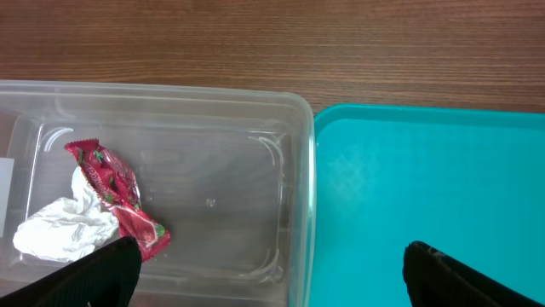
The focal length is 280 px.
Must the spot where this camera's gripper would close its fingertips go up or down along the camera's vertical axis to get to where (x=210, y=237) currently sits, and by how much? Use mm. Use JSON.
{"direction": "down", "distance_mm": 57}

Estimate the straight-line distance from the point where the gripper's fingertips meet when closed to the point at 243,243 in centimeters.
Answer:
21.6

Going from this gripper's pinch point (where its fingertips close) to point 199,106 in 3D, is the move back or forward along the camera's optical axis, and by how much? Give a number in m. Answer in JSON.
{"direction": "forward", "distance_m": 0.162}

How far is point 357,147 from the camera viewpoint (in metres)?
0.306

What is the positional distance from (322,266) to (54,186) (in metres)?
0.313

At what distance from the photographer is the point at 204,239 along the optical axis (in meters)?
0.302

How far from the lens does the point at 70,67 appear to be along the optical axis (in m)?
0.336

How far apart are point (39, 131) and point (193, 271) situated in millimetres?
240

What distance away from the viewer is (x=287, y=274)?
0.293 m

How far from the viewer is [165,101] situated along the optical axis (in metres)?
0.239

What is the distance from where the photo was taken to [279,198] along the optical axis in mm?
302

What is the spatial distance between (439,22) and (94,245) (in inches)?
17.41

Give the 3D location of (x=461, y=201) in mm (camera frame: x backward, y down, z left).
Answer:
(-296, 51, -203)

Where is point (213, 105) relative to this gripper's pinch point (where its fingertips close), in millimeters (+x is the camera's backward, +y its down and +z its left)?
(-156, -78, 54)

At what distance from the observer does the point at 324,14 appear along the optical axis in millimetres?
329

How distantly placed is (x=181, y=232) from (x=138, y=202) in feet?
0.185

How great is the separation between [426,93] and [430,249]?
11.02 inches

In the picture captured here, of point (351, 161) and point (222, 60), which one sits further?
point (222, 60)

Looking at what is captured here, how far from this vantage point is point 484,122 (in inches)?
11.80

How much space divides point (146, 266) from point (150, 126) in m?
0.155

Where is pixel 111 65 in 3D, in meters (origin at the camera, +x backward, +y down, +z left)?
(-0.334, -0.109, 0.197)

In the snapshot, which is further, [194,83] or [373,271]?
[194,83]

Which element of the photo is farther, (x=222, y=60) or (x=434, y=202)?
(x=222, y=60)

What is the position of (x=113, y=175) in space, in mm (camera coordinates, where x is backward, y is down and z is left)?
(-274, 20, 160)

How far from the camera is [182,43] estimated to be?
13.12 inches
